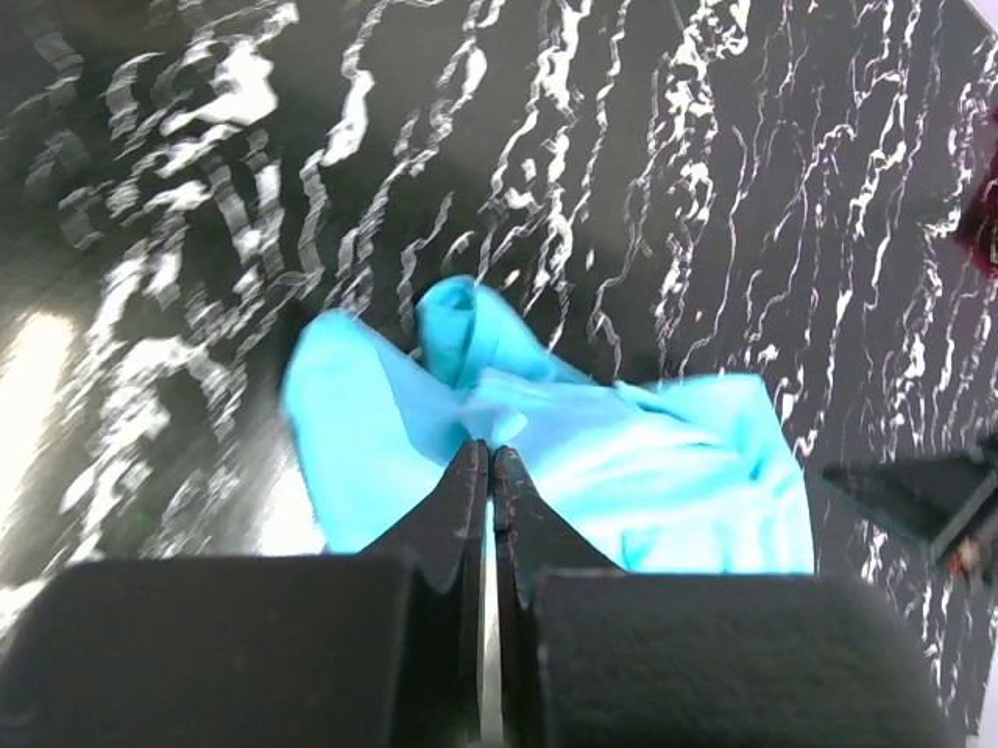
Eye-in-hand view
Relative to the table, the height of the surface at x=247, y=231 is 0 centimeters.
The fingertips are 20 centimeters off the table.
